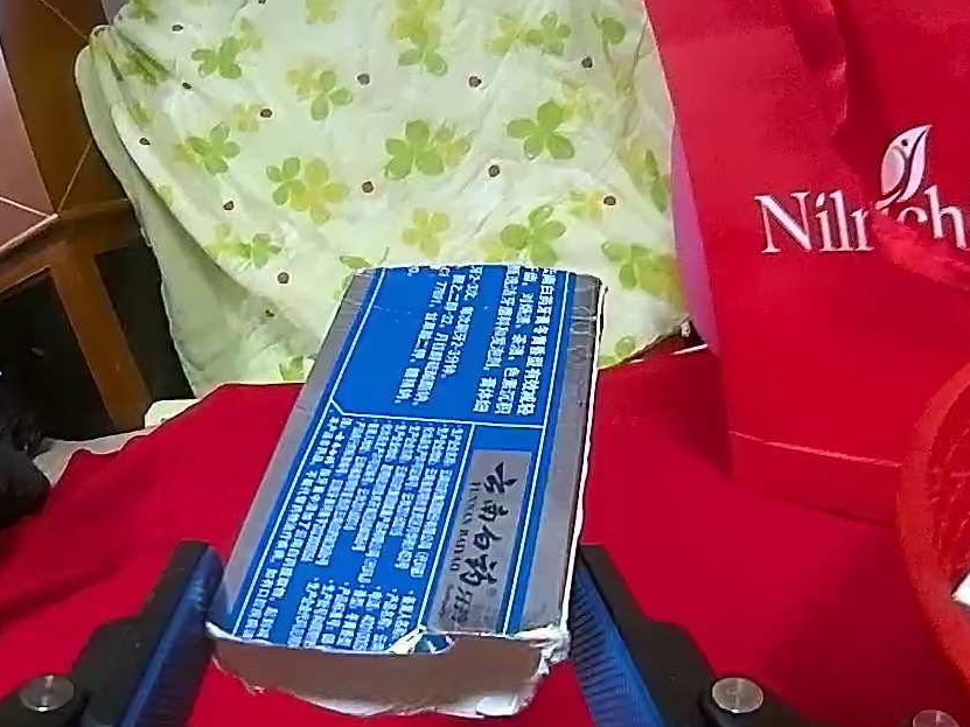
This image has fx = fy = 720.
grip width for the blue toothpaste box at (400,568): 5.4 cm.
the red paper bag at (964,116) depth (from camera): 22.9 cm.
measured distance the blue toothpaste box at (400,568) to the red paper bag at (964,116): 31.8 cm.
